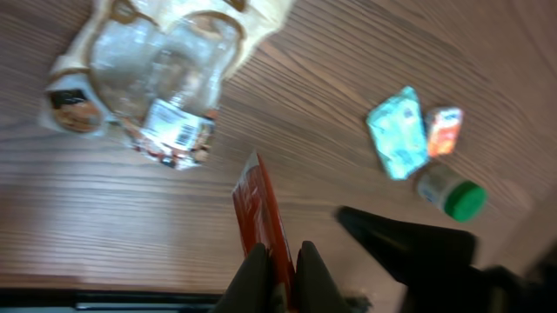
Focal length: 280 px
- To pick up the bottle at column 451, row 191, how wide is it across? Tell me briefly.
- About 6.1 centimetres.
- Distance, the bottle at column 451, row 191 to the teal packet at column 395, row 123? Answer in a sentence.
- It's about 15.8 centimetres.
